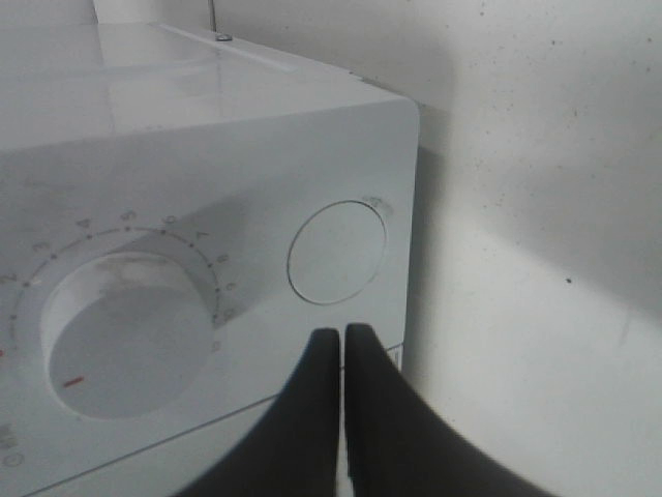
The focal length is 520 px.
Query: Looking at this photo, what's the depth of the round button in centimetres?
Result: 15.2 centimeters.
Query: What gripper opening do I need for the round button in centimetres?
Result: 3.4 centimeters.
